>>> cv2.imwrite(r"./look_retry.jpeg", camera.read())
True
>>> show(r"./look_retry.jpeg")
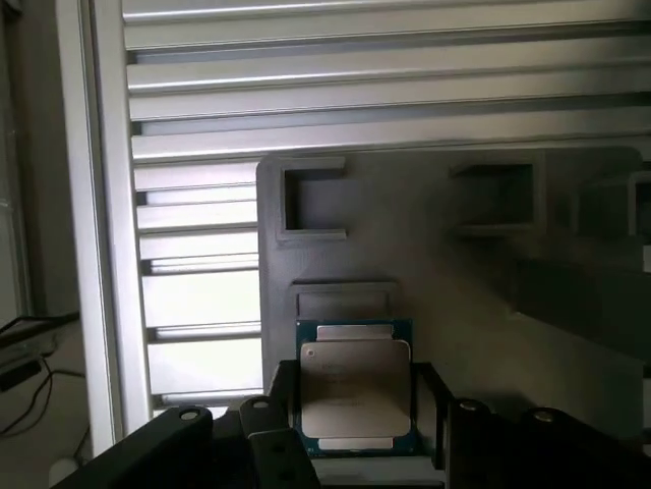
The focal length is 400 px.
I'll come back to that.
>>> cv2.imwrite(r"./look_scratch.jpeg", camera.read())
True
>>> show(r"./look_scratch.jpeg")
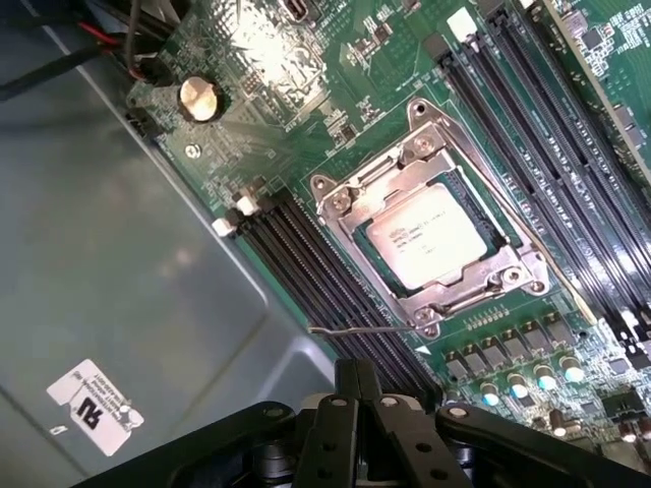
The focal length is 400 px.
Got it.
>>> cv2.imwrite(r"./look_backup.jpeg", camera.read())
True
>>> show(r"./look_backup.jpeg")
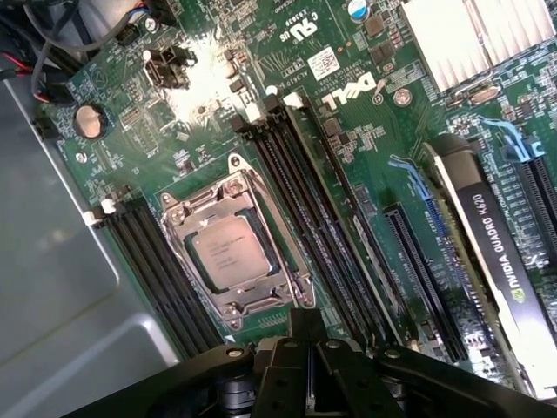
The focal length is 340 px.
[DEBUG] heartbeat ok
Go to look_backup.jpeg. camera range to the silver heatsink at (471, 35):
5 in
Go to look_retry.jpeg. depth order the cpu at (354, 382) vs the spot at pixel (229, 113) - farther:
the spot at pixel (229, 113)
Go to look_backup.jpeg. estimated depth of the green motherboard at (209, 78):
7 in
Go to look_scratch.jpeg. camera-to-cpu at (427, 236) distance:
7 in
